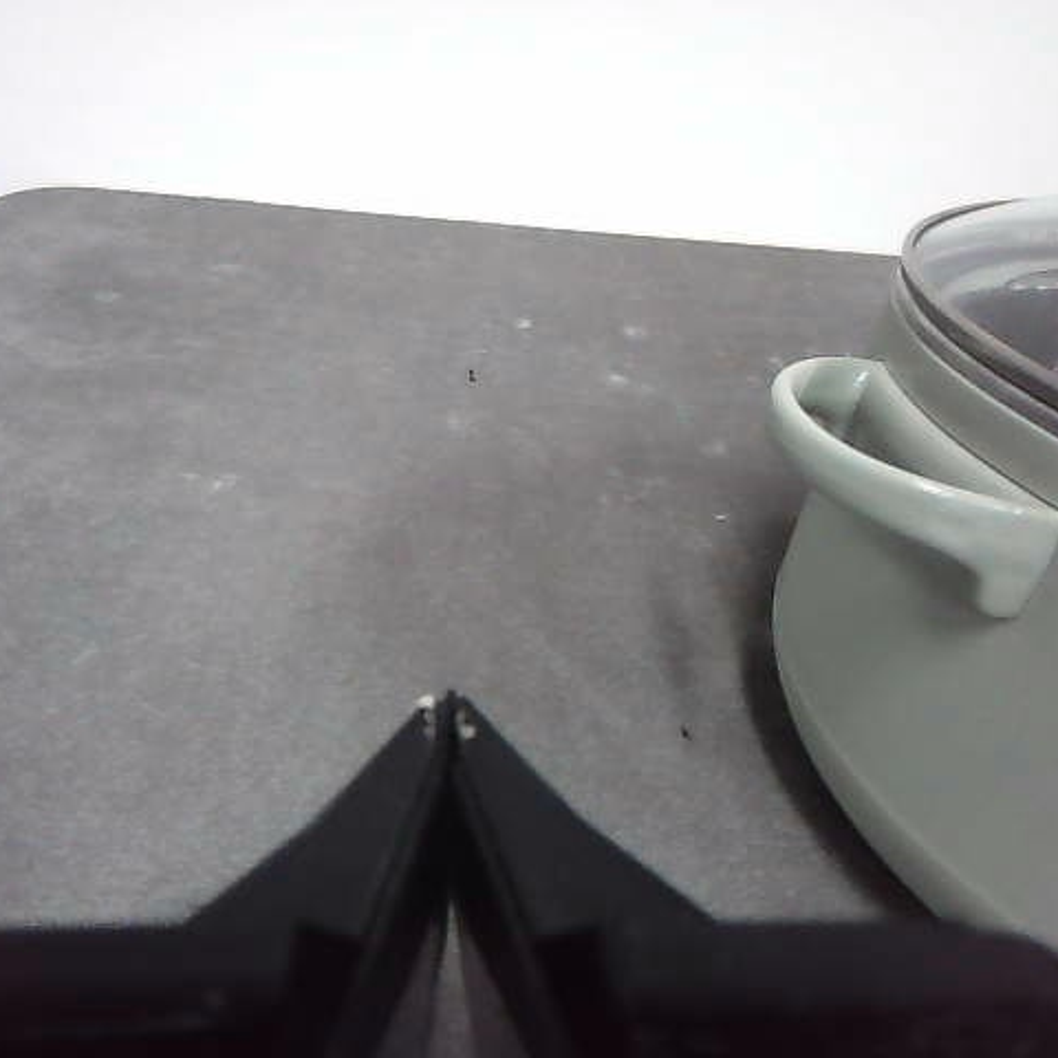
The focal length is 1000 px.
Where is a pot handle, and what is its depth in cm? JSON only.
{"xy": [990, 527], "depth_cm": 19.3}
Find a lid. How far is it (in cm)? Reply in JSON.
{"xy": [1054, 342], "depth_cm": 30.9}
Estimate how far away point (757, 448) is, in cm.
46.6
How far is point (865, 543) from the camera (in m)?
0.243
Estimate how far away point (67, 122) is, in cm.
71.8
